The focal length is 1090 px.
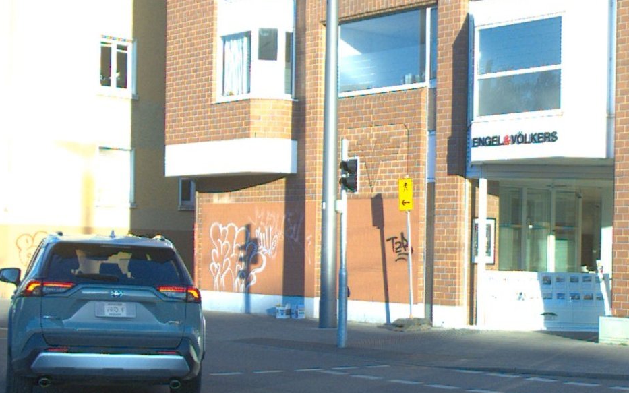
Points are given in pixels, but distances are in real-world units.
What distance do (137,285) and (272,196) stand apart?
16.7m

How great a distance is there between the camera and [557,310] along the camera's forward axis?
71.3 ft

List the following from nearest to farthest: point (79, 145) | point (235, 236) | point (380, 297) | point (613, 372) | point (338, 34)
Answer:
point (613, 372)
point (380, 297)
point (338, 34)
point (235, 236)
point (79, 145)

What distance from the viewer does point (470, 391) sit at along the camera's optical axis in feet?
41.3

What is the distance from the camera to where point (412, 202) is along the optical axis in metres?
22.1

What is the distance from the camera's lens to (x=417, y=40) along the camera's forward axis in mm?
27296

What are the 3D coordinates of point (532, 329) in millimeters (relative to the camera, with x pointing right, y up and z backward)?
(4301, -2495, -21185)

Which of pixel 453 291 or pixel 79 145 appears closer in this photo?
pixel 453 291

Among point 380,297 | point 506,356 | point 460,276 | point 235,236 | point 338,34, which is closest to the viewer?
point 506,356

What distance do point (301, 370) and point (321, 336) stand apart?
6.03m

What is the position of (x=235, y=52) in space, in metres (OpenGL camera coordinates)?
(-1.88, 3.31, -26.83)

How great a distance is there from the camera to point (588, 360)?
1585 cm

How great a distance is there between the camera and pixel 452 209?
22177 millimetres

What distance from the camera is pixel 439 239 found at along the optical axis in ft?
73.7

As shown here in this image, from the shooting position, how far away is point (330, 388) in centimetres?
1278

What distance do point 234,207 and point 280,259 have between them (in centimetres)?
215

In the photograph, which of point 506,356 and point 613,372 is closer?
point 613,372

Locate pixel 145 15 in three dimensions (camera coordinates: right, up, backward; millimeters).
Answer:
(-5478, 5625, -36608)

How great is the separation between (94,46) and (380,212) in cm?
1509

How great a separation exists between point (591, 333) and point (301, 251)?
7.95 meters

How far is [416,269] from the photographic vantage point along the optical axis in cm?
2294

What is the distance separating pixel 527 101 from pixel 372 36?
6.94 metres

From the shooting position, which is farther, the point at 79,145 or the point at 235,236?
the point at 79,145
